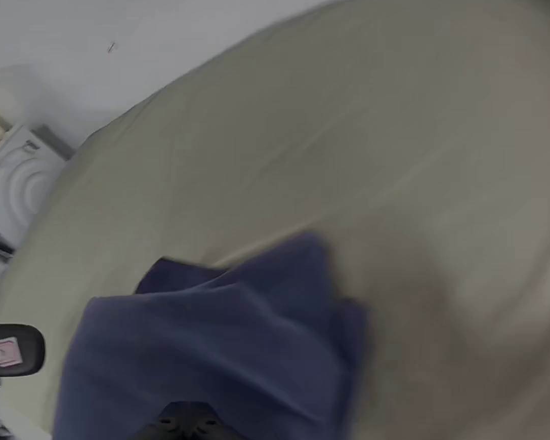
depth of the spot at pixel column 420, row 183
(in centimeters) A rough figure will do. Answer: about 21 centimeters
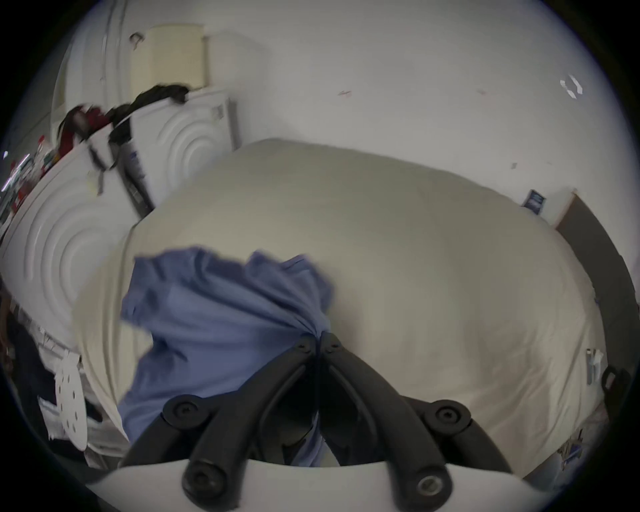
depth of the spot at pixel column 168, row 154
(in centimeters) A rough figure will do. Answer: about 50 centimeters
